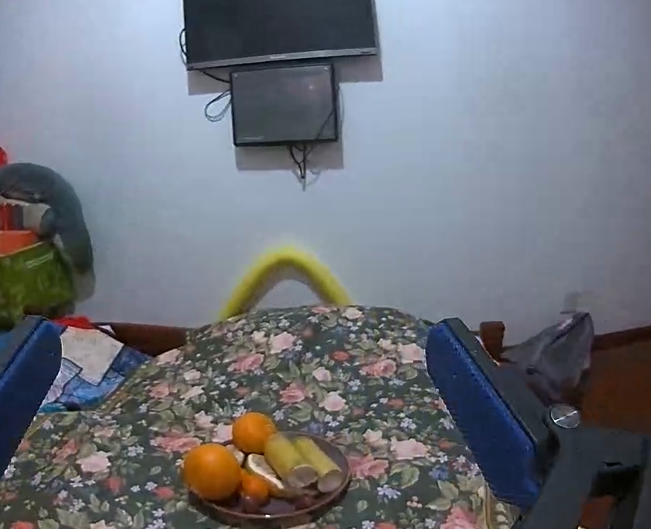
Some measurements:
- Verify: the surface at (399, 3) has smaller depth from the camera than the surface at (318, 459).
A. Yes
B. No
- B.
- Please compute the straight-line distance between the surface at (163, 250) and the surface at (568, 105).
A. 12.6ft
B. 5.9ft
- B.
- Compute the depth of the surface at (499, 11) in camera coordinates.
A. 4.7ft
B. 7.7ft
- A.
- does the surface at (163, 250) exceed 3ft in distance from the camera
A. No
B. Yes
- B.
